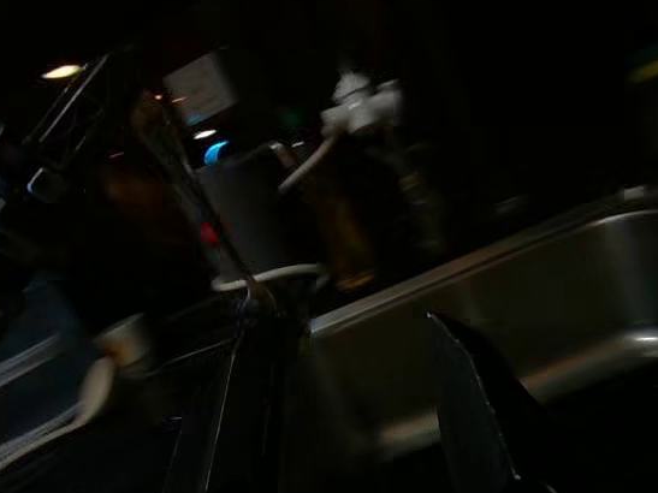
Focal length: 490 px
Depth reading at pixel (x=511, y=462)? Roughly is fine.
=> 66 mm
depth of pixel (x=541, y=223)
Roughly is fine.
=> 662 mm
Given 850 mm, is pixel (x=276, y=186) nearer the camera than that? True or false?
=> true
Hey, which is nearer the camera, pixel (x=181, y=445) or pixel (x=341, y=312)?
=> pixel (x=181, y=445)
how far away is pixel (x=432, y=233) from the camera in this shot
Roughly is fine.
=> 702 mm
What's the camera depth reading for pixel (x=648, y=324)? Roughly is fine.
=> 618 mm
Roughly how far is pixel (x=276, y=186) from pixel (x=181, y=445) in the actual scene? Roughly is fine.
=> 618 mm
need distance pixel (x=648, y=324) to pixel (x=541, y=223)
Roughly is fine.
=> 179 mm
